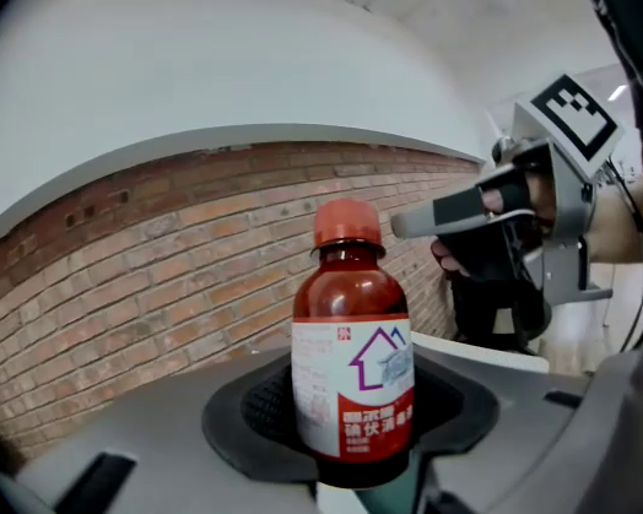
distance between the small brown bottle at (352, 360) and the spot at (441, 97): 1.891 m
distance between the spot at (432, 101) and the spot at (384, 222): 1.068 m
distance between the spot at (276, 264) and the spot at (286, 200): 0.211 m
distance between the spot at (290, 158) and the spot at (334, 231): 0.644 m
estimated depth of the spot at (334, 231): 0.071 m
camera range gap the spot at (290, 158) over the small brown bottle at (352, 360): 0.555 m
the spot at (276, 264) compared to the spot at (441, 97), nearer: The spot at (276, 264)
